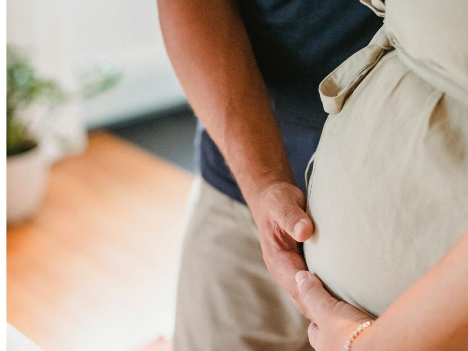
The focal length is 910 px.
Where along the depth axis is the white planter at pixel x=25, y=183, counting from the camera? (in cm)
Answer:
Roughly 169.9 centimetres from the viewpoint.
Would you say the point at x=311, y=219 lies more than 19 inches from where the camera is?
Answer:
yep
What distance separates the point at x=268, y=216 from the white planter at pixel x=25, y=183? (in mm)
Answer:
The distance is about 910 millimetres.
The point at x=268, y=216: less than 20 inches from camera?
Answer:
nope
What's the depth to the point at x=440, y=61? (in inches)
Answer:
Estimated at 30.2 inches.
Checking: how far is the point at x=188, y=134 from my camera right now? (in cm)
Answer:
It's roughly 212.8 centimetres from the lens.
